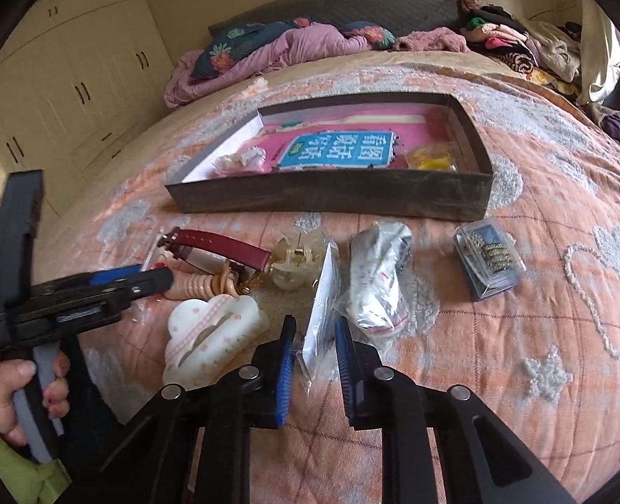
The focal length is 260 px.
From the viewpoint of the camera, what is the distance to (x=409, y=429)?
0.050m

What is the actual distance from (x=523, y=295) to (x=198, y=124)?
76.2 centimetres

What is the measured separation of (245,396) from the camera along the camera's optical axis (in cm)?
6.8

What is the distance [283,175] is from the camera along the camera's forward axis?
0.183 metres

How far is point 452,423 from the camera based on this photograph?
52 millimetres

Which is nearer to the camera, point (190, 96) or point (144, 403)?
point (144, 403)

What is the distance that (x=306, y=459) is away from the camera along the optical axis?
9.7cm

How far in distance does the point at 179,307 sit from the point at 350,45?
1.549m

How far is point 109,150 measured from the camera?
162.7 centimetres

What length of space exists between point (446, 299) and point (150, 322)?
0.223 meters

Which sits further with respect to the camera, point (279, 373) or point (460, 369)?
point (460, 369)

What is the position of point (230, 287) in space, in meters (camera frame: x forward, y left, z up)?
(0.165, 0.053, -0.024)

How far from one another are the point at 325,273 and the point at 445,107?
0.995ft

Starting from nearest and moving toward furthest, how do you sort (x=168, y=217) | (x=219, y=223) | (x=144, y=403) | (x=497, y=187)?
(x=144, y=403) < (x=497, y=187) < (x=219, y=223) < (x=168, y=217)

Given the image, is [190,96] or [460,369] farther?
[190,96]

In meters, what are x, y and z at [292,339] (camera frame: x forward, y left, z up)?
(0.102, 0.007, -0.036)

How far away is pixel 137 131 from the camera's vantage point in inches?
73.11

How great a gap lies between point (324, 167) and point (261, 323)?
0.542 ft

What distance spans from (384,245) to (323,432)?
10.6cm

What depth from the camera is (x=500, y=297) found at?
12.0 centimetres

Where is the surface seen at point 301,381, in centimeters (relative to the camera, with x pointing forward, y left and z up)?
(12.5, 0.5, -7.0)

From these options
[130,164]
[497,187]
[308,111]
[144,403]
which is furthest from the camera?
[130,164]

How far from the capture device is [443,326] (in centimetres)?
12.3
